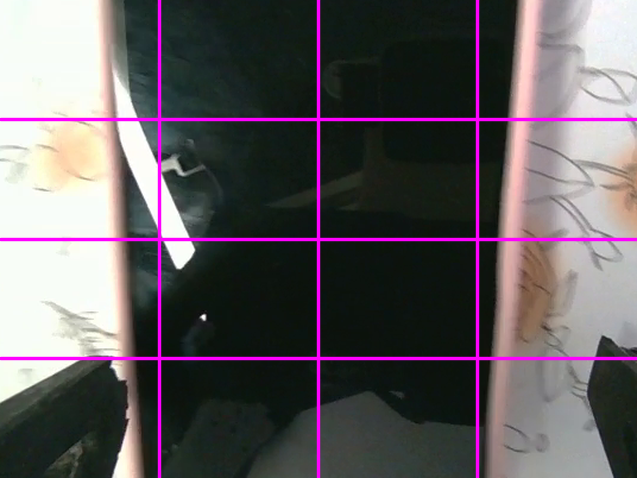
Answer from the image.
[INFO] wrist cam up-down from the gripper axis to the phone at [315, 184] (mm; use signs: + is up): 33
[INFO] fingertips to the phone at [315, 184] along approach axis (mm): 16
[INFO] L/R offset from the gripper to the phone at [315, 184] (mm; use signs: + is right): -10
